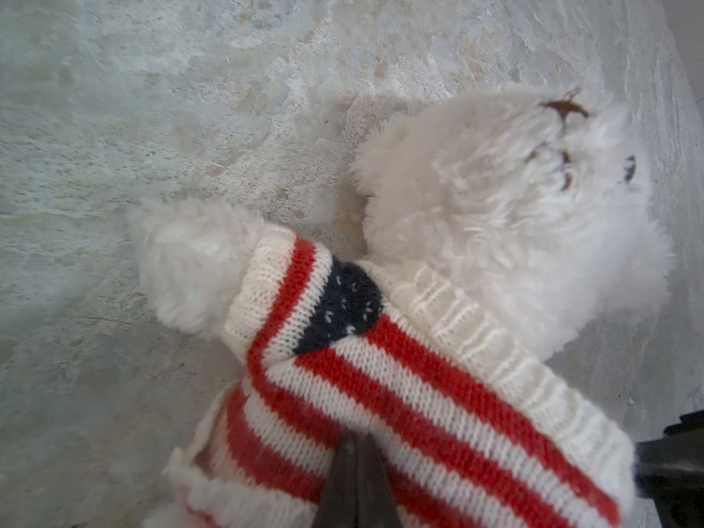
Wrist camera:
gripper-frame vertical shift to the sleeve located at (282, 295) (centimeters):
up 4.4
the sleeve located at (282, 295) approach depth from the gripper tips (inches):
0.7
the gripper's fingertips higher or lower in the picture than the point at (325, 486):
higher
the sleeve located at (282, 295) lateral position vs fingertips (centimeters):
left 2.1
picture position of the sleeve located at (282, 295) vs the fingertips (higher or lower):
higher
